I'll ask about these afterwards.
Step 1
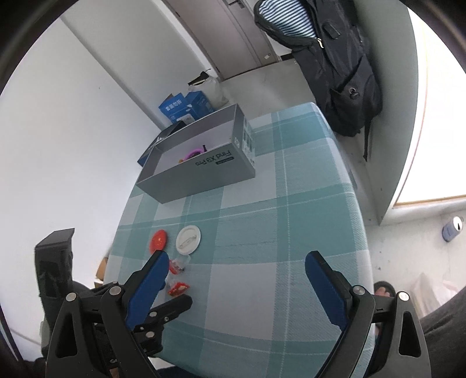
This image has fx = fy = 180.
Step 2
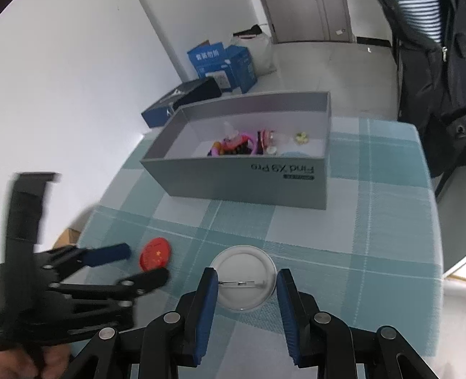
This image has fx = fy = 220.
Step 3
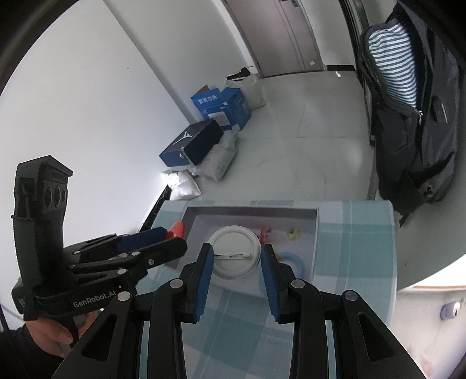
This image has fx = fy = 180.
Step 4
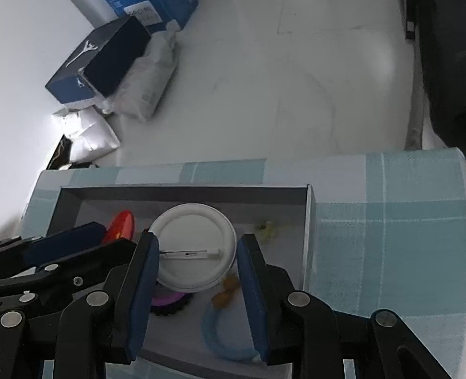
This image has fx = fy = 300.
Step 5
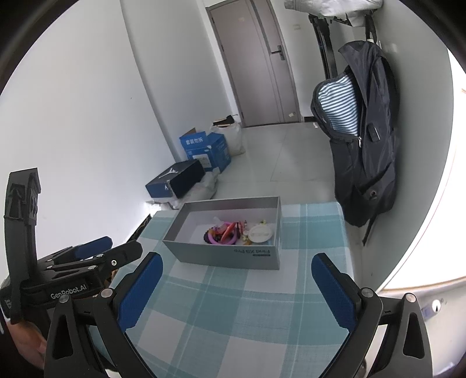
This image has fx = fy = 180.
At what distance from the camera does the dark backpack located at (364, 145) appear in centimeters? About 30.3 cm.
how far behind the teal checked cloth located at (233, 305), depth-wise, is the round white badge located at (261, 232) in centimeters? About 7.6 cm.
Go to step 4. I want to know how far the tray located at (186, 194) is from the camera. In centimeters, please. About 17.2 cm.
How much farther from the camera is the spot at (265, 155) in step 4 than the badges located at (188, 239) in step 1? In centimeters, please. 51.8 cm.
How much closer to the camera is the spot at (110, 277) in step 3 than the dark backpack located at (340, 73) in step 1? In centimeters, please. 16.8 cm.
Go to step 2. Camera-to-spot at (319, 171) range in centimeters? About 14.9 cm.
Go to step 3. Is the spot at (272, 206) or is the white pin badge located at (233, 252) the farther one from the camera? The spot at (272, 206).
